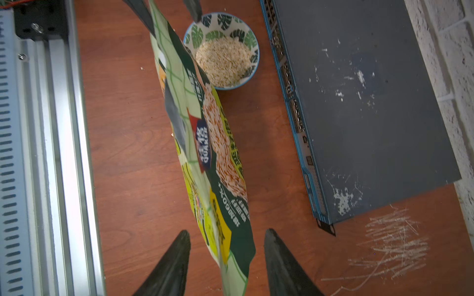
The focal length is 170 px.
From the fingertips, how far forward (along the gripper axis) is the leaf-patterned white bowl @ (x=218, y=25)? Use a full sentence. The approach-axis offset between the TCP and the leaf-patterned white bowl is 27.1 cm.
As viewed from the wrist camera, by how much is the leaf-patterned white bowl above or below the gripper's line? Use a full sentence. The up/down offset of the leaf-patterned white bowl from the tool axis, in the gripper's own frame, is 13.2 cm up.
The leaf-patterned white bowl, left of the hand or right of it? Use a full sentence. The leaf-patterned white bowl lies to the gripper's left.
